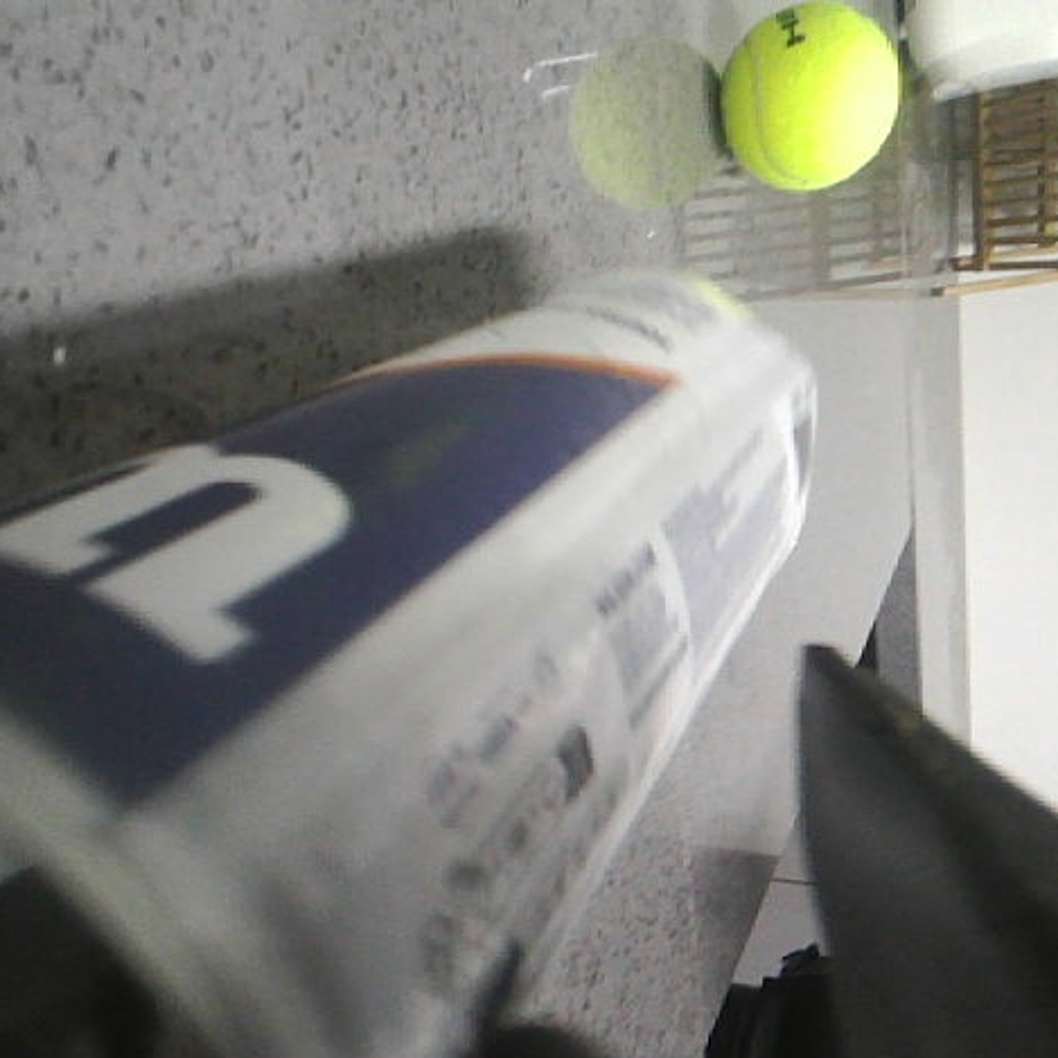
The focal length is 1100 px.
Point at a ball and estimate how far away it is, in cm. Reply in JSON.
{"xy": [810, 77], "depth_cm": 38.4}
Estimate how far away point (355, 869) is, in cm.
8.4
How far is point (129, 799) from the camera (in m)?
0.076
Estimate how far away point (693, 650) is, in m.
0.148
